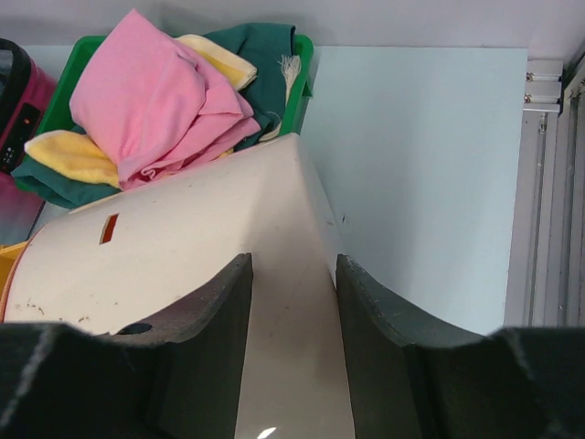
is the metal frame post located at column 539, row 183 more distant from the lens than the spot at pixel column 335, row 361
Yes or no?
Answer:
yes
